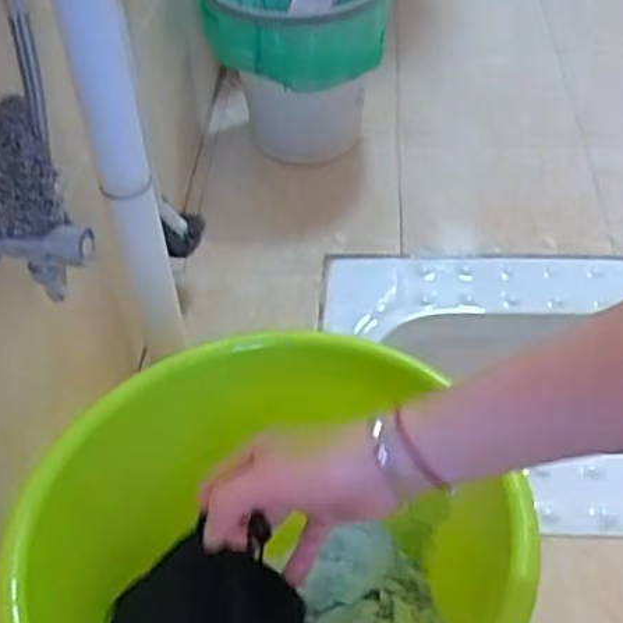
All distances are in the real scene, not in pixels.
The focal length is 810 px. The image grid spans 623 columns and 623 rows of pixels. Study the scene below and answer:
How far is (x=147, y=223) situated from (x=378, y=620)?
1.416 feet

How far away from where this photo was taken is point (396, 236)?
116.6cm

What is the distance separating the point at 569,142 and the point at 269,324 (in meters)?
0.632

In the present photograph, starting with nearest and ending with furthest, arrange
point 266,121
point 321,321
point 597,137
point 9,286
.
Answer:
1. point 9,286
2. point 321,321
3. point 266,121
4. point 597,137

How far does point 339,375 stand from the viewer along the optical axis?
1.987 feet

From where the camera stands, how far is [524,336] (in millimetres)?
1049

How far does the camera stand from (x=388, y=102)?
125.8 centimetres

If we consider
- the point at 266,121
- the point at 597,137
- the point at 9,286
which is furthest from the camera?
the point at 597,137

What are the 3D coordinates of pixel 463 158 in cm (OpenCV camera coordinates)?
(24.5, -24.7, 128.2)

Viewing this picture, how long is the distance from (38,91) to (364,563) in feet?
1.471

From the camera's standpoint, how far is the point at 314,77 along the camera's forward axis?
1086 mm

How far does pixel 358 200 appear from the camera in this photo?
1212mm

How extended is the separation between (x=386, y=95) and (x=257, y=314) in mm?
460

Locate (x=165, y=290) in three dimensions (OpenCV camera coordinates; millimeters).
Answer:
(-160, -23, 897)

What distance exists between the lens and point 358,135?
118.9 cm

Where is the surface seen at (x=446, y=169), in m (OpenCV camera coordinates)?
(0.215, -0.226, 1.265)

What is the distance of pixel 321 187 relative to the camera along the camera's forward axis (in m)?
1.215

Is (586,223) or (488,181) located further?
(488,181)

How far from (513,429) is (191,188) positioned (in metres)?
0.931

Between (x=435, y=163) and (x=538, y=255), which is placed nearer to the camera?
(x=538, y=255)

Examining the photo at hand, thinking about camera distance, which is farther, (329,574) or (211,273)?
(211,273)

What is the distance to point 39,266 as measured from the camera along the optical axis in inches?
23.98

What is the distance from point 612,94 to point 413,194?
460mm
